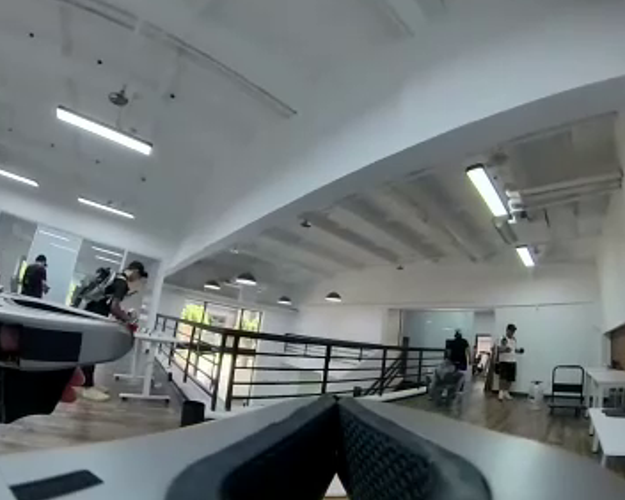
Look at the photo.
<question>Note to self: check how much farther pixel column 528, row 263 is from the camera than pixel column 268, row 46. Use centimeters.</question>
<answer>About 212 cm further away.</answer>
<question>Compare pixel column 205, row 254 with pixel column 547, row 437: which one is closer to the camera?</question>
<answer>Pixel column 547, row 437 is closer to the camera.</answer>
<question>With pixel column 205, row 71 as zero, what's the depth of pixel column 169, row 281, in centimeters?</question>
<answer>Pixel column 169, row 281 is farther by 354 cm.</answer>
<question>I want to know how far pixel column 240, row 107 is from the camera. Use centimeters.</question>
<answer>Around 310 cm.</answer>
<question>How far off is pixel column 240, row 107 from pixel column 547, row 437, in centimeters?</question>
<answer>It's about 549 cm.</answer>
